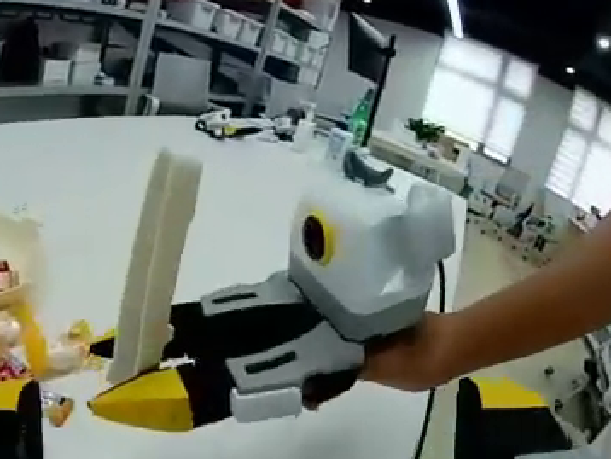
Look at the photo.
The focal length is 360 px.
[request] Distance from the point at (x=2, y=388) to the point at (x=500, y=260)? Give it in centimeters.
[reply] ~463.5 centimeters
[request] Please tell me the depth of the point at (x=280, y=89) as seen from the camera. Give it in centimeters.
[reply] Somewhere near 320.8 centimeters.
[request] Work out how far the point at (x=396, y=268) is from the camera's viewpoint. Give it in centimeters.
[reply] It's 17.0 centimeters away.
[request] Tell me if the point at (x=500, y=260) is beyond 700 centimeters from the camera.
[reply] No.
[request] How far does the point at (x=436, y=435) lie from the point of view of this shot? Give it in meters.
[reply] The depth is 1.312 meters.
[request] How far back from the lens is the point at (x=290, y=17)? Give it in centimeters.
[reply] Roughly 379.8 centimeters from the viewpoint.
